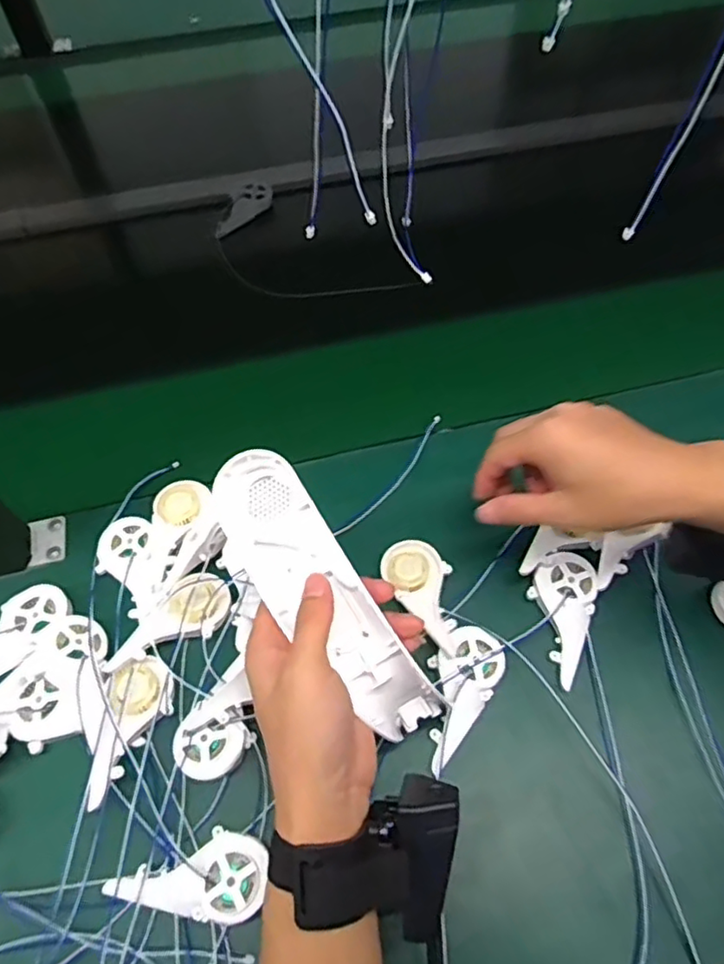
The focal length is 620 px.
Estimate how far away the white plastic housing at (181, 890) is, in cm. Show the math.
Opposite edges: (107, 880), (249, 919)
Physical span ≈ 8.5 cm
Apparent span = √((249 - 107)² + (919 - 880)²) = 147 px
Depth = focal length × physical span / apparent span = 620 × 8.5 / 147 = 35.9 cm
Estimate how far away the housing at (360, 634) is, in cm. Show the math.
Opposite edges: (228, 459), (407, 734)
Physical span ≈ 19.0 cm
Apparent span = √((407 - 228)² + (734 - 459)²) = 328 px
Depth = focal length × physical span / apparent span = 620 × 19.0 / 328 = 35.9 cm
